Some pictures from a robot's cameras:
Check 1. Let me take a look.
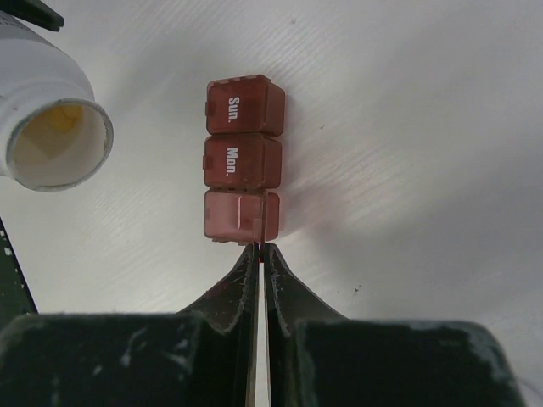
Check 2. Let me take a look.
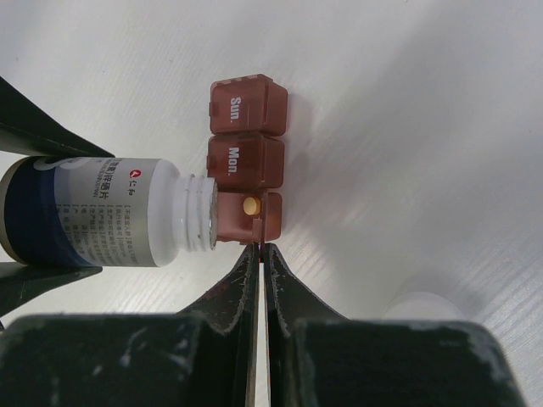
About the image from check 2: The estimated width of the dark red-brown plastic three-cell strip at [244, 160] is 4.2 centimetres.
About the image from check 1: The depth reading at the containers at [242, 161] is 16.7 centimetres.
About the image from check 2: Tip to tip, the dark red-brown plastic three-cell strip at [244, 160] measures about 8.6 centimetres.
